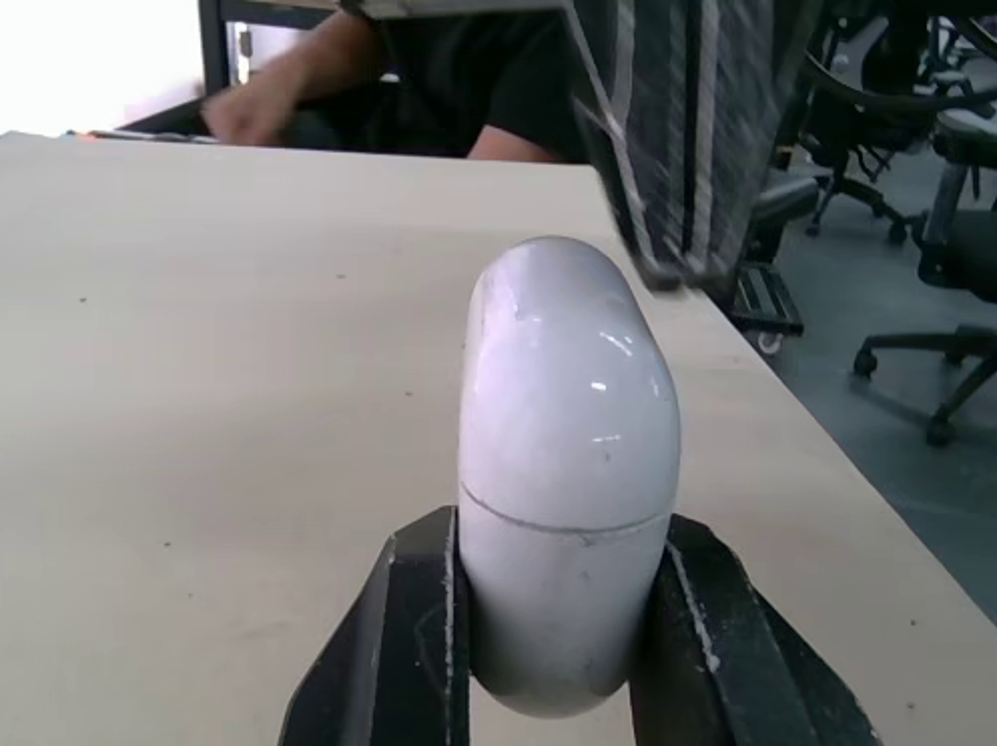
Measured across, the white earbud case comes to 0.020 metres.
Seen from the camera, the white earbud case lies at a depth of 0.065 metres.
